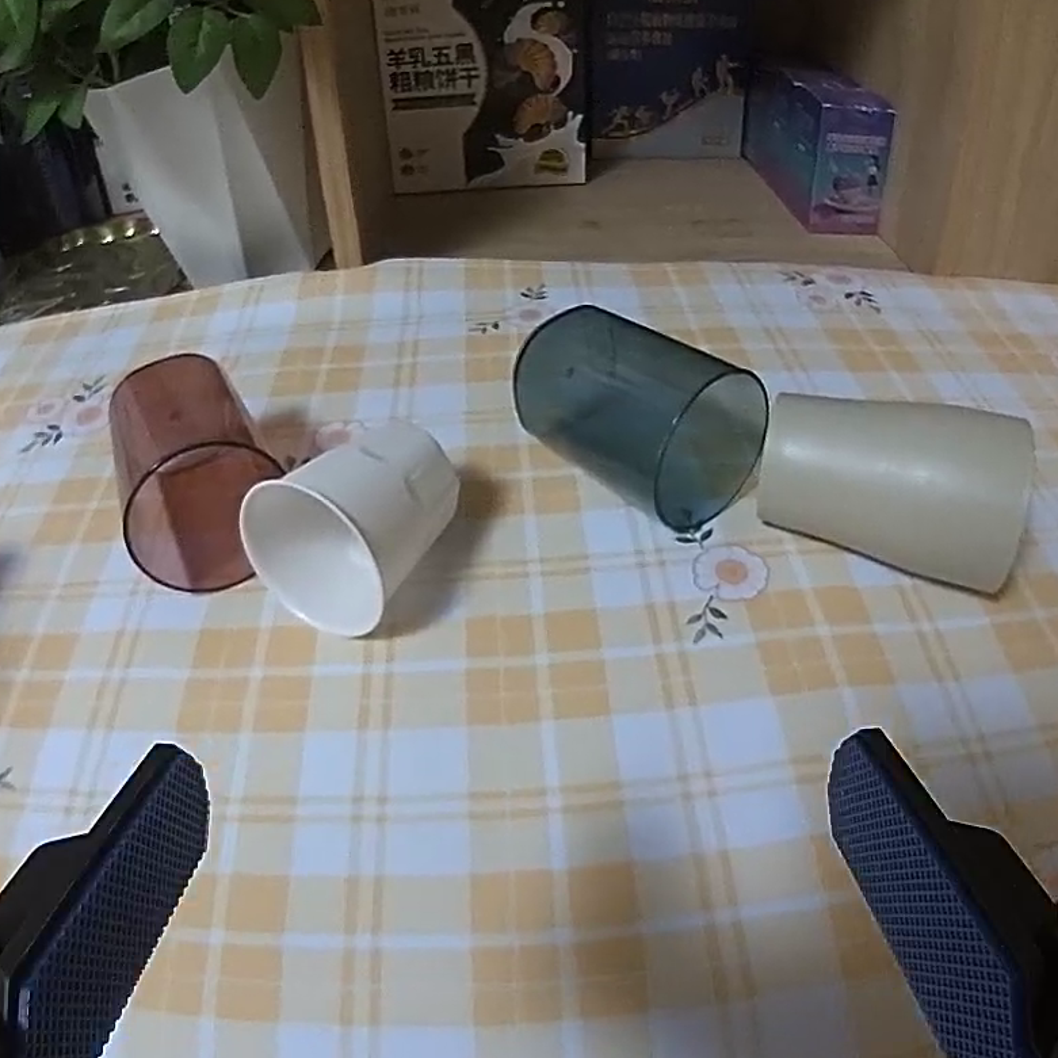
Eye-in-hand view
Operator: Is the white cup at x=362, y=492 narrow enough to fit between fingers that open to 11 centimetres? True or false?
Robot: true
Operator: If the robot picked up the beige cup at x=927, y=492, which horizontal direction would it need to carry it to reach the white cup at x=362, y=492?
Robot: left
